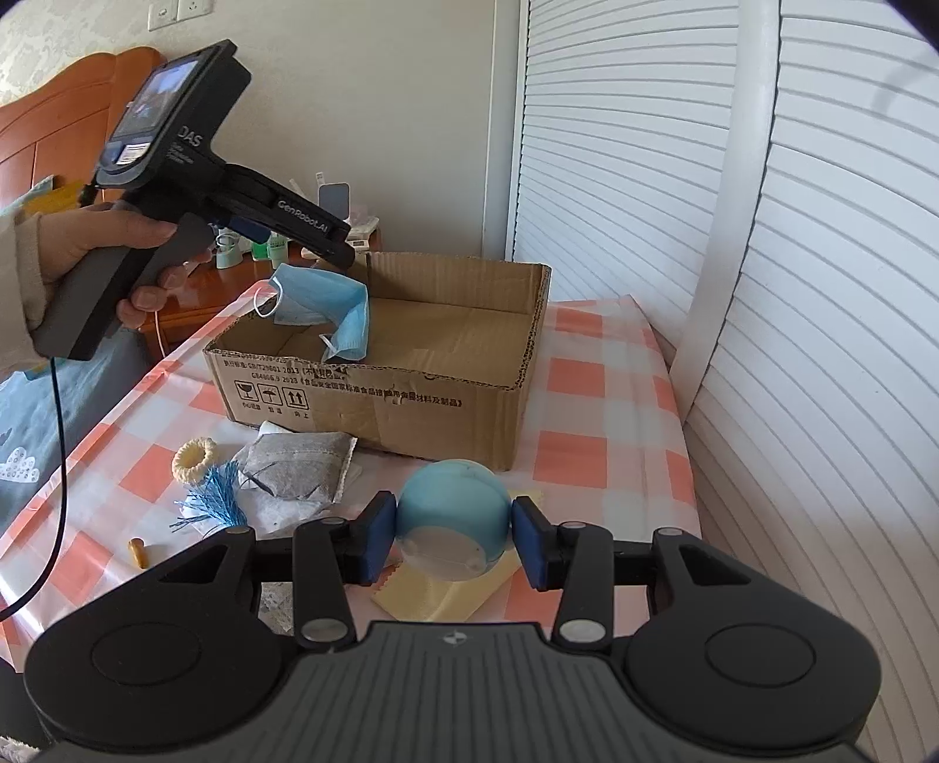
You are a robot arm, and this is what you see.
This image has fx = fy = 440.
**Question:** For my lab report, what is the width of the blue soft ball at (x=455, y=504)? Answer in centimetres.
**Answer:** 3.2 cm

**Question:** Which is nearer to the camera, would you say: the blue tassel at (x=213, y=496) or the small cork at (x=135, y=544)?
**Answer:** The small cork

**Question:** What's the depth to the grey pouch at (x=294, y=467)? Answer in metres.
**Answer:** 0.296 m

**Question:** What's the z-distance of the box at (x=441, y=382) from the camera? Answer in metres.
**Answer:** 0.279 m

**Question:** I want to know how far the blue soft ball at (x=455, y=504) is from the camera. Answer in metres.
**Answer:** 0.118 m

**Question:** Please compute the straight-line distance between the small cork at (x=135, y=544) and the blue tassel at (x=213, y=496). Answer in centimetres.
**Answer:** 7.5 cm

